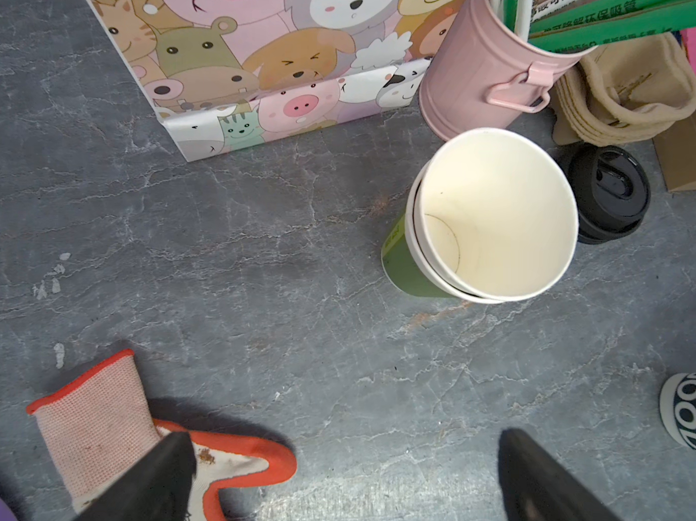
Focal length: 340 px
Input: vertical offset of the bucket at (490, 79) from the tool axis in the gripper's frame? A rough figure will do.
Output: Shift 9 centimeters up.
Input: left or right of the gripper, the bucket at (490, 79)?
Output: Confirmed: right.
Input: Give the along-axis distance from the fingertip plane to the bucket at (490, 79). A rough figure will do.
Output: Close to 21 centimeters.
